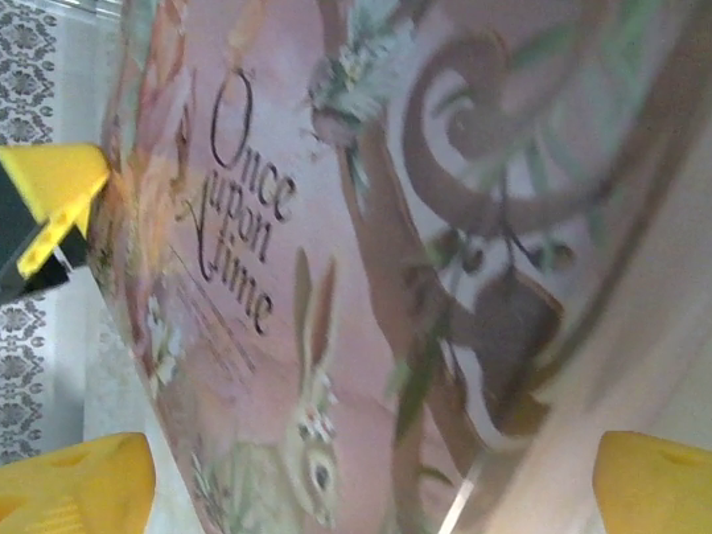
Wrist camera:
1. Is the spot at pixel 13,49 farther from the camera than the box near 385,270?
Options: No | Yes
Yes
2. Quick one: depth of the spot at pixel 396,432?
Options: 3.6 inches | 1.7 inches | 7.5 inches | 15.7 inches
3.6 inches
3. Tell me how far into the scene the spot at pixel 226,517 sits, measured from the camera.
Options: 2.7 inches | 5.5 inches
5.5 inches
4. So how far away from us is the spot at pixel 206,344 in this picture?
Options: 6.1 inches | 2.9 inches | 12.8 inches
6.1 inches
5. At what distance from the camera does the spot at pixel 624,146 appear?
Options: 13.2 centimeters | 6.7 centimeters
6.7 centimeters
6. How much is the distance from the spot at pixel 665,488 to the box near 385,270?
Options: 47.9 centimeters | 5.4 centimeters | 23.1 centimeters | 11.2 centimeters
5.4 centimeters
